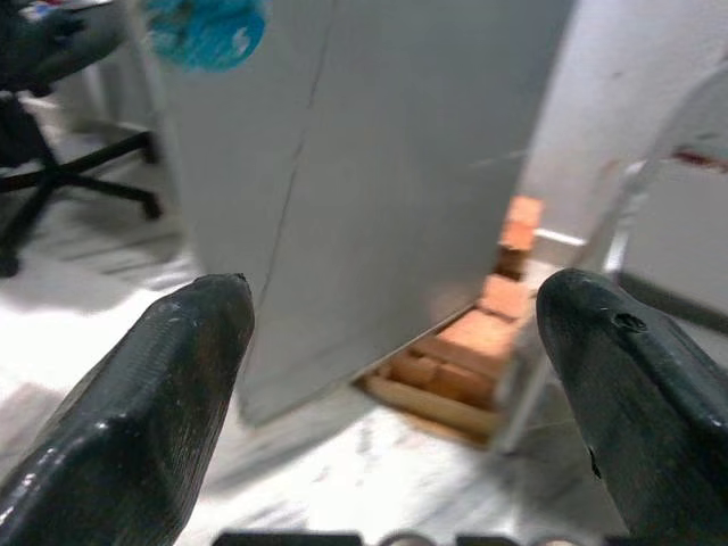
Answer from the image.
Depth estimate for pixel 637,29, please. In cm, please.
80.4 cm
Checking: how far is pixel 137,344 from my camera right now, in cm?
6.7 cm
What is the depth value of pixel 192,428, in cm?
7.1 cm
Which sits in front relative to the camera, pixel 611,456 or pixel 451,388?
pixel 611,456
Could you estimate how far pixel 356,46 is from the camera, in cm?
36.5 cm
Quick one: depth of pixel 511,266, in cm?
98.9 cm
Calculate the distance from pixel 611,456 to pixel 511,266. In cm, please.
95.5 cm
